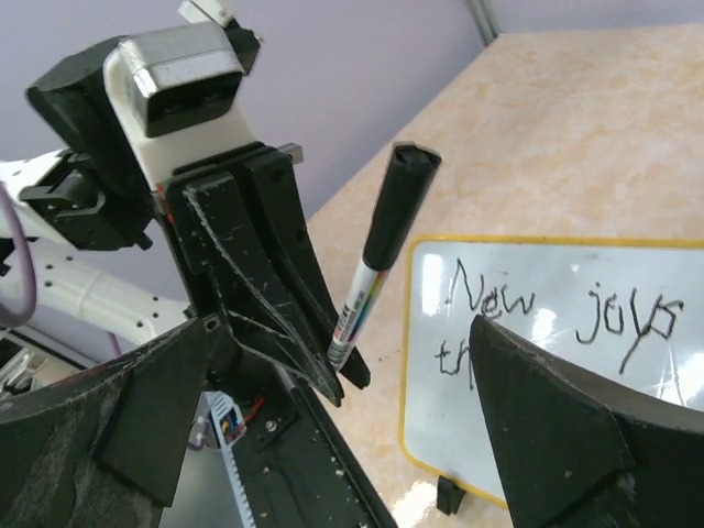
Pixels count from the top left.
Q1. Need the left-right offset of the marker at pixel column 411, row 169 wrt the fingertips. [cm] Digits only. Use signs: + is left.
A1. -1.8

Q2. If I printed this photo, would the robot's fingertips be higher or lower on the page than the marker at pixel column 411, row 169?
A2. lower

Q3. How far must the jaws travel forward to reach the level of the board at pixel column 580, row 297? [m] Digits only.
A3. 0.090

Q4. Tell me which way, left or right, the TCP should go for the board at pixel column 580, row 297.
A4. right

